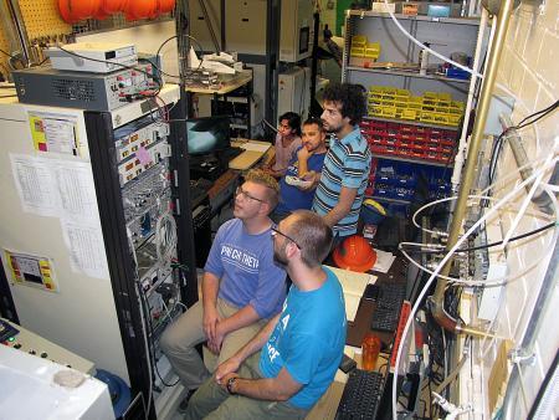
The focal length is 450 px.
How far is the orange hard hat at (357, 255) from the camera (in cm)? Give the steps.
Edges: (332, 253), (376, 253)
True size ≈ 27.4 cm
Size in pixels = 376 - 332 = 44 px
Depth = focal length · true size / size in pixels = 450 · 27.4 / 44 = 280.2 cm
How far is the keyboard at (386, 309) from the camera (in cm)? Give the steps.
Edges: (393, 281), (383, 332)
True size ≈ 26.5 cm
Size in pixels = √((393 - 383)² + (332 - 281)²) = 52 px
Depth = focal length · true size / size in pixels = 450 · 26.5 / 52 = 229.3 cm
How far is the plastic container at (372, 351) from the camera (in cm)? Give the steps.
Edges: (373, 333), (367, 370)
True size ≈ 17.2 cm
Size in pixels = √((373 - 367)² + (370 - 333)²) = 37 px
Depth = focal length · true size / size in pixels = 450 · 17.2 / 37 = 209.2 cm
